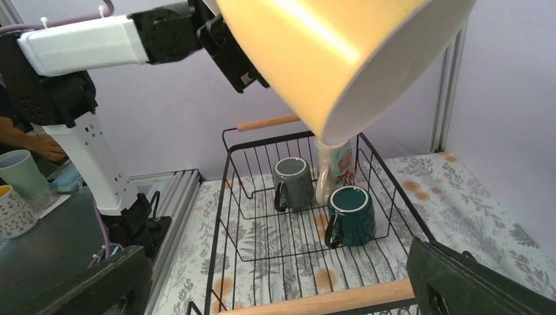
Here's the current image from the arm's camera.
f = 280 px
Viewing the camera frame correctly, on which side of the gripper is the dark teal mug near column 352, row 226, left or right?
right

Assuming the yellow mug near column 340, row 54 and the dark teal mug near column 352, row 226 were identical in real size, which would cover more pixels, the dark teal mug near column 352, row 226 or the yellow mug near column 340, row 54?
the yellow mug

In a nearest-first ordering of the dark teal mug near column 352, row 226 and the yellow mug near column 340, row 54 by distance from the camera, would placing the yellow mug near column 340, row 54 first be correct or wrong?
correct

